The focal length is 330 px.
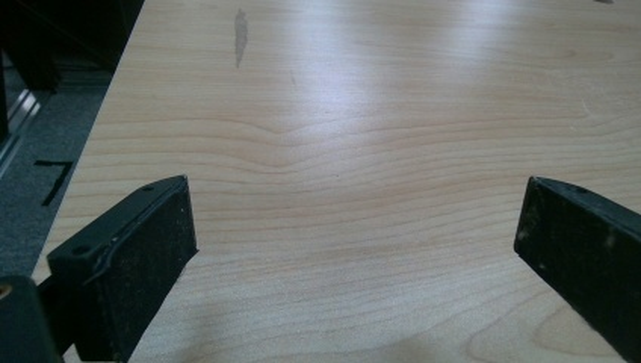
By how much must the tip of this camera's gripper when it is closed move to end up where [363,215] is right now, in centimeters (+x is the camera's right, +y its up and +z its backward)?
(1.2, -1.5, -5.7)

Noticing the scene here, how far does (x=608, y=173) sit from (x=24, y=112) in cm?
151.8

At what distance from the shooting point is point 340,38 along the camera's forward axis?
0.945 ft

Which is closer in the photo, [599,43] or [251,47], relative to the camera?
[251,47]

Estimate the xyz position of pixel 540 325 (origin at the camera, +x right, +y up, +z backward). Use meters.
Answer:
(0.095, -0.062, -0.140)

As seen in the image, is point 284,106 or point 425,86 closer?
point 284,106

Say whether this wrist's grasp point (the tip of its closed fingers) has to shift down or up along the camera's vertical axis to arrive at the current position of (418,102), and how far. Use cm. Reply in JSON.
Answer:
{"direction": "up", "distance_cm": 6.0}

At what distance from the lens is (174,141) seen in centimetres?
18.9

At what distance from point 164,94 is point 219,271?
0.441ft

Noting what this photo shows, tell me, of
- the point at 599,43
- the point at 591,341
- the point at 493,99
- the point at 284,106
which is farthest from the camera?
the point at 599,43

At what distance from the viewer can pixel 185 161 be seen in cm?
18.0

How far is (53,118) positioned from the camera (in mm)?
1109

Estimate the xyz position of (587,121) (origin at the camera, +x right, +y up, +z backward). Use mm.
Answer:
(200, 45, -244)

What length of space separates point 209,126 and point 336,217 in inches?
3.84

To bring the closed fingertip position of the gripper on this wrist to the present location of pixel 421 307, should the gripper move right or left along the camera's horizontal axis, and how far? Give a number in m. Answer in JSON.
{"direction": "right", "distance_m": 0.033}

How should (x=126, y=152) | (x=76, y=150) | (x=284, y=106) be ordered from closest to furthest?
(x=126, y=152)
(x=284, y=106)
(x=76, y=150)

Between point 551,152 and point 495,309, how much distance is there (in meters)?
0.131

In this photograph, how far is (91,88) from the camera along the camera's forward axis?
1221mm

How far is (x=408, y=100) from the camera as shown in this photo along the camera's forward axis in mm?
238

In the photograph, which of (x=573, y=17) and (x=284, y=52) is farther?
(x=573, y=17)

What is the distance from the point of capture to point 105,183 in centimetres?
16.5

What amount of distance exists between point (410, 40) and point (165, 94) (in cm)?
21.6

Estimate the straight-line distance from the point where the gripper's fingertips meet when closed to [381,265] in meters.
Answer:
0.058

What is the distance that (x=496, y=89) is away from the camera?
26.0 cm

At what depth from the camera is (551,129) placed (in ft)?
0.767

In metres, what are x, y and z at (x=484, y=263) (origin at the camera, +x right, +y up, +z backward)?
(0.079, -0.040, -0.158)

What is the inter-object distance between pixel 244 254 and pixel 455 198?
0.385 feet
